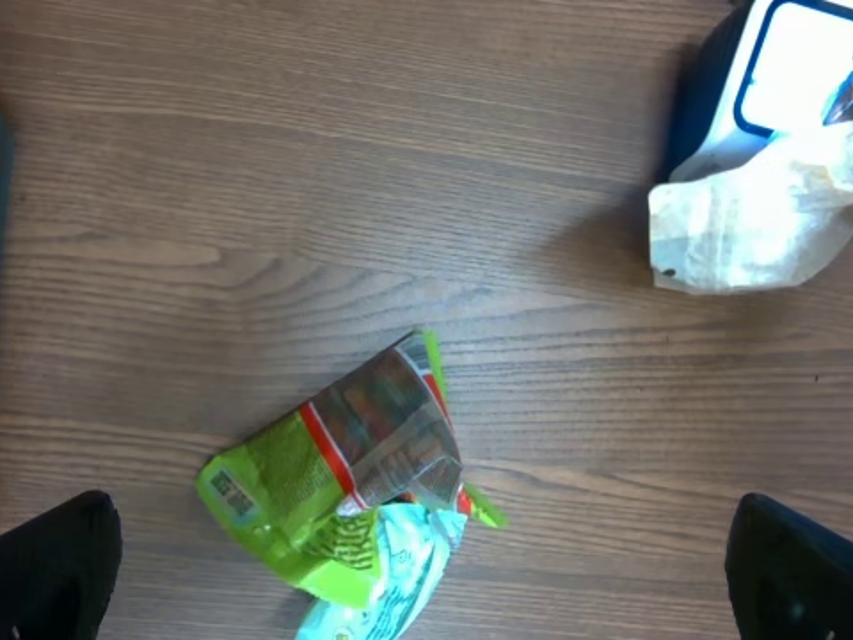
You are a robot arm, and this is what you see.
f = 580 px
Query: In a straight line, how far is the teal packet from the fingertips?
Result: 26.2 cm
